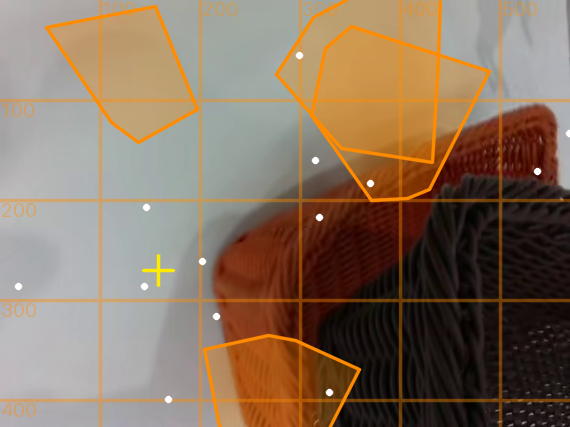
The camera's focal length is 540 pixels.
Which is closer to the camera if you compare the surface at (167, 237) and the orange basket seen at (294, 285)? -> The orange basket seen at (294, 285)
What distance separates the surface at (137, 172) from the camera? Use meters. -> Roughly 0.275 metres
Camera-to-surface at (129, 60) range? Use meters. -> Roughly 0.260 metres
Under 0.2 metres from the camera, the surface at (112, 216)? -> Nope
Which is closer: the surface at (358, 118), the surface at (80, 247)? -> The surface at (80, 247)
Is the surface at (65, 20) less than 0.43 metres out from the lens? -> Yep
